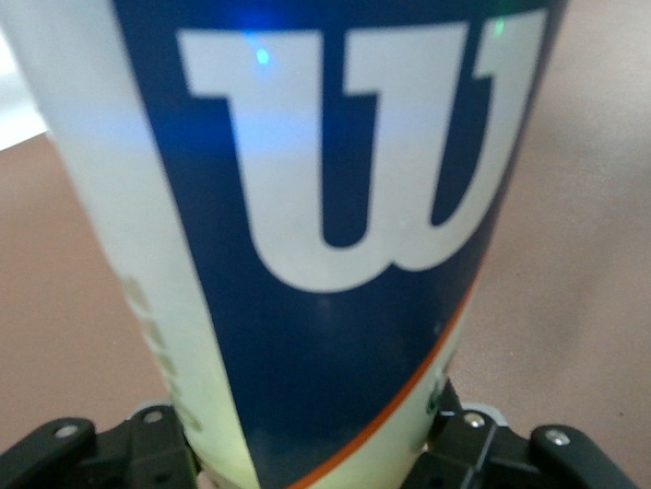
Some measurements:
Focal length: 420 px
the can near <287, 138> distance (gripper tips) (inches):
5
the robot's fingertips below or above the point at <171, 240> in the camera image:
below
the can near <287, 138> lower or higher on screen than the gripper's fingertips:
higher
